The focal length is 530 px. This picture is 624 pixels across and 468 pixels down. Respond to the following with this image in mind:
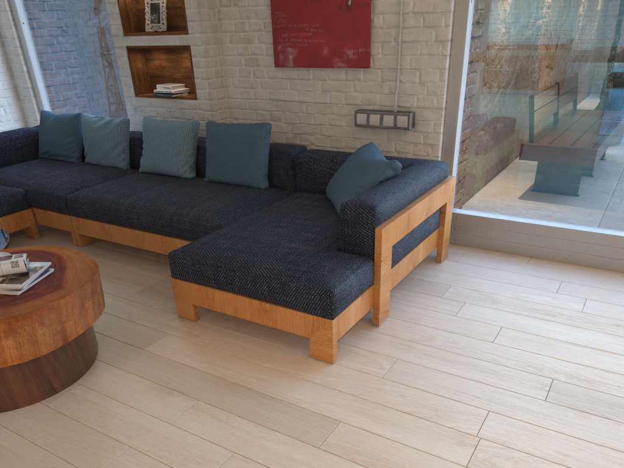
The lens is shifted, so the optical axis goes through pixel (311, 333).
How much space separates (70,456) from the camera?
2.02 metres

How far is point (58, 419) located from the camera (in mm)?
2221

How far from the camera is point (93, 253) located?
3826 mm

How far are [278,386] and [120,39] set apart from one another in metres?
3.44

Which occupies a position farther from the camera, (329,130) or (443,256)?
(329,130)

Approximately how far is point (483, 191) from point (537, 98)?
63 cm

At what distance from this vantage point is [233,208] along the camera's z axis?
129 inches

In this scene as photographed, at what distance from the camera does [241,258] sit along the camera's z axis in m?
2.61

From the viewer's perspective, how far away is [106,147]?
13.9 feet

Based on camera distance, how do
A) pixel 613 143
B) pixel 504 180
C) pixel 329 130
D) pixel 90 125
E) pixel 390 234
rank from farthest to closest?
1. pixel 90 125
2. pixel 329 130
3. pixel 504 180
4. pixel 613 143
5. pixel 390 234

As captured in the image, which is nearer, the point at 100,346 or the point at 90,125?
the point at 100,346

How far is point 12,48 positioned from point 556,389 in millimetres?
5771

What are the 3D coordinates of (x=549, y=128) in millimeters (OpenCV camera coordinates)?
(1414, -1216, 3156)

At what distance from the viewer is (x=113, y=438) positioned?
2.11 m

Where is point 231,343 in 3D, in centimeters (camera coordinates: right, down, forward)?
(-41, 5, 270)

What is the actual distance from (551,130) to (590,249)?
757 mm

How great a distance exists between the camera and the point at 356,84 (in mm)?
3551

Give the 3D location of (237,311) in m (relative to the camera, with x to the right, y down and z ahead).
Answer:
(-0.38, -0.11, 2.68)

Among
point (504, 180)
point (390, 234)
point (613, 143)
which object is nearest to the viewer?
point (390, 234)

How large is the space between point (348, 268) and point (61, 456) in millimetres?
1441

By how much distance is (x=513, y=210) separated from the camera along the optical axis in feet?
11.4

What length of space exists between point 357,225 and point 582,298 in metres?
1.41

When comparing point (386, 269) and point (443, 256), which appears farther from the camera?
point (443, 256)
